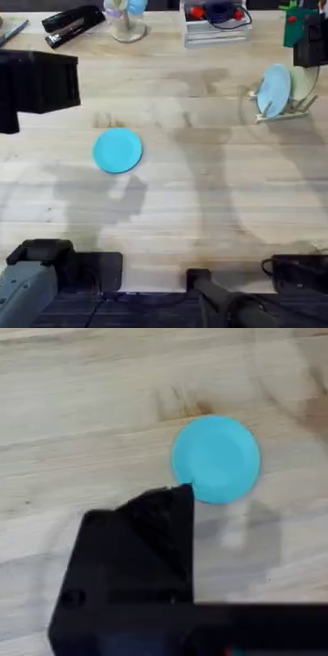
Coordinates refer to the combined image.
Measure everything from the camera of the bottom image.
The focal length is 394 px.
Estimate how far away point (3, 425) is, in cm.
49.2
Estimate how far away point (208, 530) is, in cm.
50.3
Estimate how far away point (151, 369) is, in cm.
52.4
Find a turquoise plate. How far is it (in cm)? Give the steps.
Pixel: (217, 460)
Endpoints: (171, 459), (260, 459)
Apparent span = 260 - 171 = 89 px
True span: about 11.6 cm
Depth = focal length * true span / apparent span = 394 * 11.6 / 89 = 51.4 cm
